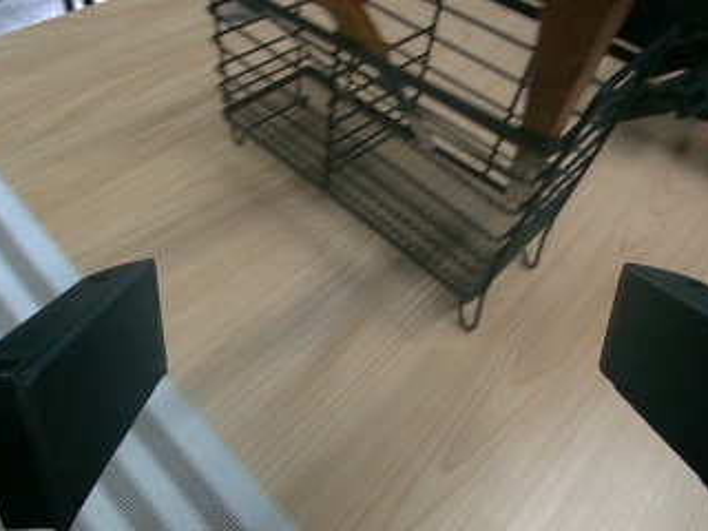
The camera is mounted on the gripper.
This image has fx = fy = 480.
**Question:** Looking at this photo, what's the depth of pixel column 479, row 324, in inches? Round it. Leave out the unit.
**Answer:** 11

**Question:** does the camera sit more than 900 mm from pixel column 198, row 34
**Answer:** Nope.

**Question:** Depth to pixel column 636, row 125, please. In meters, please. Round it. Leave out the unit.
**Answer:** 0.39

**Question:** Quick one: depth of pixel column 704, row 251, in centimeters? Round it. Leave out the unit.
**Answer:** 31

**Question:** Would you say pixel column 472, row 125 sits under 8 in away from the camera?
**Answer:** Nope.

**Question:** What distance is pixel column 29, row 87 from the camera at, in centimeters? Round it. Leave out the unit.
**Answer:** 35

